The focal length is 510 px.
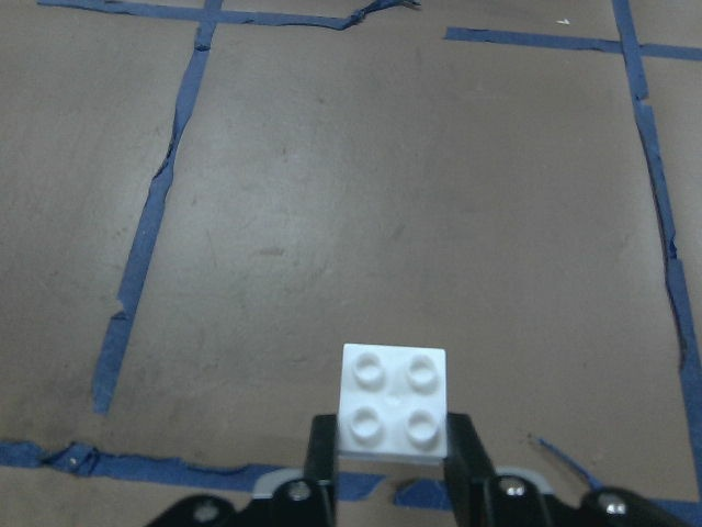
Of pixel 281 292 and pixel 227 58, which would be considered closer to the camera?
pixel 281 292

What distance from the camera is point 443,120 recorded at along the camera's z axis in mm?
266

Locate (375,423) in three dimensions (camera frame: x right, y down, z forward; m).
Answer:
(0.006, 0.046, 0.148)

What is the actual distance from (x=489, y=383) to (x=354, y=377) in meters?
0.080

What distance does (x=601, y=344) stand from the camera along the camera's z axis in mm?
217

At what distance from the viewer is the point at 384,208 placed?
9.56 inches

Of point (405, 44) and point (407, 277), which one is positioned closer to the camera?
point (407, 277)

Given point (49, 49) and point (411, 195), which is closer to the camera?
point (411, 195)

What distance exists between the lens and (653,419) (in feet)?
0.670

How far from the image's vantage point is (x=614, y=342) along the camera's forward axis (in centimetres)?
21.7

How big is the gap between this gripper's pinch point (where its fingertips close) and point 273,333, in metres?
0.078

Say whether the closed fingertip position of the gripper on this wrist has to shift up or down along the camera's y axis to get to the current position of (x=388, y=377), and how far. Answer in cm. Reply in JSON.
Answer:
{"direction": "up", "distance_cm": 2.4}

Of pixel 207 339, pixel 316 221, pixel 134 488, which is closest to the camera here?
pixel 134 488

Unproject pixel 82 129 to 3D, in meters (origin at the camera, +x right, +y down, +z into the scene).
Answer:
(-0.138, -0.069, 0.259)

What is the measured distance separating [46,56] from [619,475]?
0.345m

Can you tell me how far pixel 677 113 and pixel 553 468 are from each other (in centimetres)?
19.9

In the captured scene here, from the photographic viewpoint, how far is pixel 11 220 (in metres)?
0.237

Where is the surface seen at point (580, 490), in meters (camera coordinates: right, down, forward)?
(0.086, 0.086, 0.193)

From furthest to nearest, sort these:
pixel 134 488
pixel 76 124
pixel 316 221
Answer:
pixel 76 124, pixel 316 221, pixel 134 488

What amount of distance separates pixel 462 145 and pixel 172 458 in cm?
19.4

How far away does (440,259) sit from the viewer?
0.762 feet

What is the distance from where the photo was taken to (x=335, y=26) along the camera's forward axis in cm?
29.1

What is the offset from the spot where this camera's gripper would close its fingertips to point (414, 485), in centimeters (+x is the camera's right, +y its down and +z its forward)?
(1.1, 2.6, 3.2)

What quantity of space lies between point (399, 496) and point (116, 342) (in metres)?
0.131

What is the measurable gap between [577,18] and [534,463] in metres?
0.252

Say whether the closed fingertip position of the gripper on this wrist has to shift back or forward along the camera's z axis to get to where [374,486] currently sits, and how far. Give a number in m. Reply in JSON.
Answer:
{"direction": "forward", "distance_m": 0.032}

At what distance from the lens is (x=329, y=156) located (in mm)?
255
